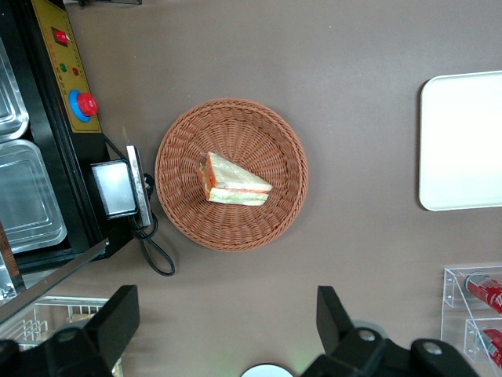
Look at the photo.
> If a sorter got both items wrong, which would it have put in the 'small' bin: the round reddish-brown wicker basket seen at (239, 129) or the sandwich seen at (229, 184)?
the round reddish-brown wicker basket
> Does the round reddish-brown wicker basket seen at (239, 129) need a smaller clear spot on the shelf than the sandwich seen at (229, 184) before the robot sets it down?
no
